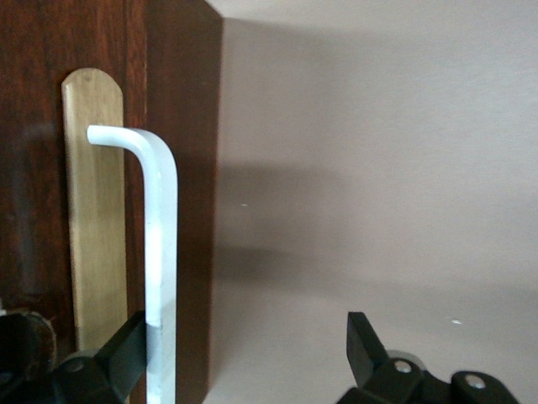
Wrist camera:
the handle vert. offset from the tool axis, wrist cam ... Up: 86 millimetres.
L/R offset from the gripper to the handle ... Left: 34 millimetres.
